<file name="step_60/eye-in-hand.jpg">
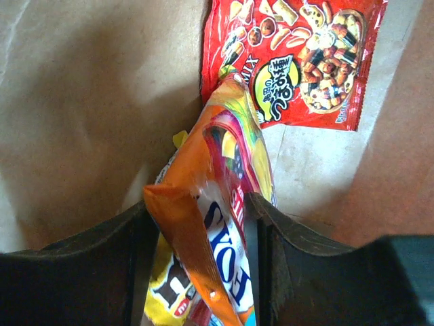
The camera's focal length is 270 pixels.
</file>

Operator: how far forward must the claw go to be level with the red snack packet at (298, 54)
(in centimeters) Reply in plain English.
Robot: It's 10.0 cm.
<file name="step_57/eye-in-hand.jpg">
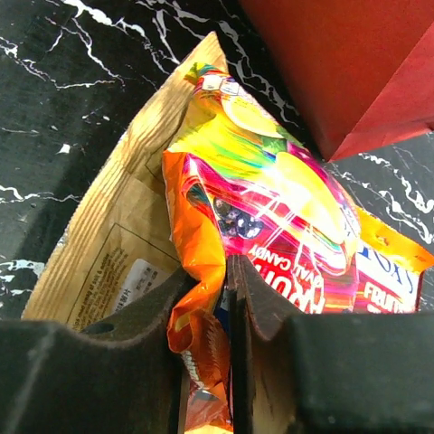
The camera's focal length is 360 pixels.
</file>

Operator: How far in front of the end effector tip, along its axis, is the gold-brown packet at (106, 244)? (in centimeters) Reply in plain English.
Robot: Looks like 1.4 cm.
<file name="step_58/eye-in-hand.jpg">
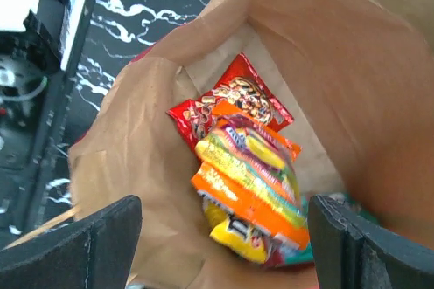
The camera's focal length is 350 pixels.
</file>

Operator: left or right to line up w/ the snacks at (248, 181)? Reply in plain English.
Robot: Right, I think.
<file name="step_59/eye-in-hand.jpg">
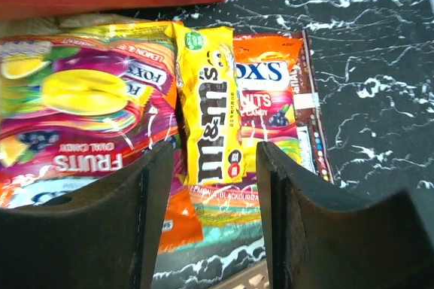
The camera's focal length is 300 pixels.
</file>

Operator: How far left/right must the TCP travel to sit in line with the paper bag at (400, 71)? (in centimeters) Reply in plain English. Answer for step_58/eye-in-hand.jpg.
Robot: Should be 14.8 cm to the right.
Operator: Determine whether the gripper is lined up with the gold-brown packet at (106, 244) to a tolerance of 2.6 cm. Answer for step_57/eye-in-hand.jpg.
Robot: no
